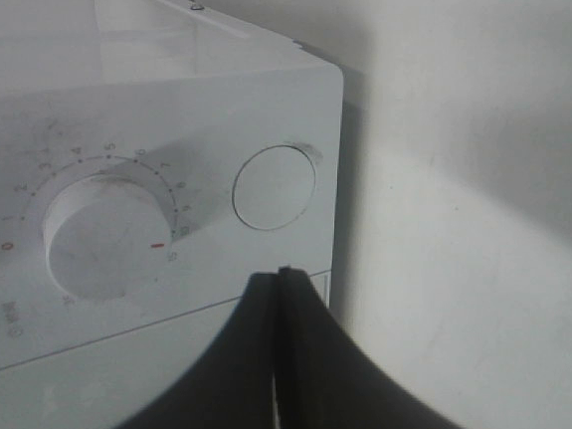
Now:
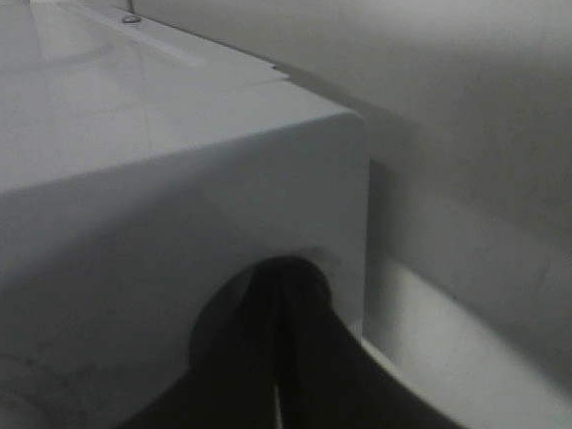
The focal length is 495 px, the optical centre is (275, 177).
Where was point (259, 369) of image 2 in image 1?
on the gripper
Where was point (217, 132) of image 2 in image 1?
[258, 68]
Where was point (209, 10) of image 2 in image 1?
[254, 4]
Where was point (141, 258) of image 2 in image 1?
[214, 129]
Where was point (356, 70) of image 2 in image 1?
[345, 46]
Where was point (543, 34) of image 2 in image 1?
[432, 26]
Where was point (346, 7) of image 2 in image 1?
[342, 7]
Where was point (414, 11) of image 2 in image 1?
[377, 11]
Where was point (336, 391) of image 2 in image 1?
on the gripper
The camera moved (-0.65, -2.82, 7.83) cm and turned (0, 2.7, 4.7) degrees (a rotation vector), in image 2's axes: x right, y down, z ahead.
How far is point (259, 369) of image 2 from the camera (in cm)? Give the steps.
Same point in image 1: it moves with the camera, so can't triangulate
Depth ~ 7.6 cm
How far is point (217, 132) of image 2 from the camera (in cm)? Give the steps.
Same point in image 1: (258, 68)
Lens distortion: small
Corrected for the turn = (258, 68) rotated by (0, -2.7, -4.7) degrees = (226, 70)
Parallax in y = 70 - 132 = -62 px
Pixels from centre = 70 - 177 = -107 px
Depth = (focal length * move down - pixels from centre * move ahead) / parallax = (495 * (-2.82) - (-107) * 7.83) / (-62) = (-1395.9 - (-837.81)) / (-62) = -558.09 / (-62) = 9.0 cm
